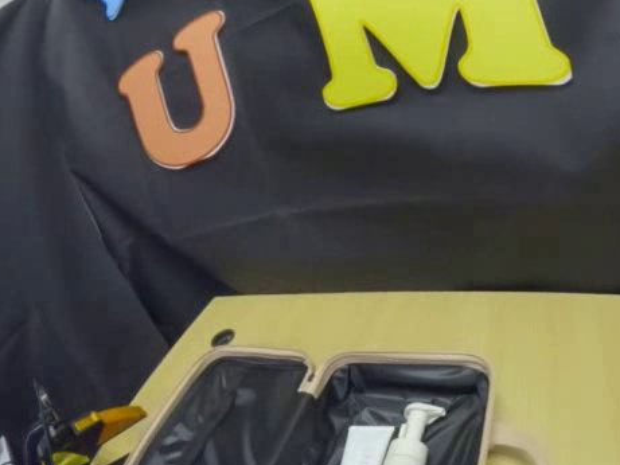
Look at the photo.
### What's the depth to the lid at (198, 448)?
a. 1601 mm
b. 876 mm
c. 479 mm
c

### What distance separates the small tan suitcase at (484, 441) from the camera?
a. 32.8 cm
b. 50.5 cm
a

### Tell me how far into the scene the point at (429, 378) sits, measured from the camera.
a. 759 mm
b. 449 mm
b

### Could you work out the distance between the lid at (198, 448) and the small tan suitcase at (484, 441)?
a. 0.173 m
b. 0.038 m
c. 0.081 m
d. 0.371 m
d

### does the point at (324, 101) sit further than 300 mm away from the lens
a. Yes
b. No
a

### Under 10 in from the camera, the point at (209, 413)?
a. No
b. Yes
a

